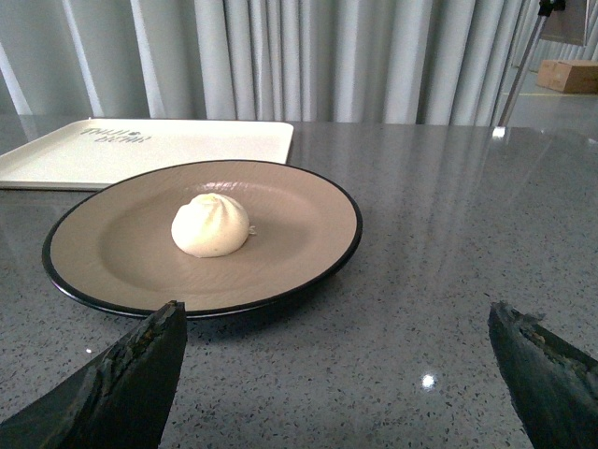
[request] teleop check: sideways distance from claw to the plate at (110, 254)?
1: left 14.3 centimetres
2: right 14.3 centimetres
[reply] 1
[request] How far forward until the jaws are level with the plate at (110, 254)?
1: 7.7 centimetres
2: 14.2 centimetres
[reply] 2
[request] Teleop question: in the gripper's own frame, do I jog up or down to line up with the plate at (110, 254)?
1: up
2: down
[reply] 2
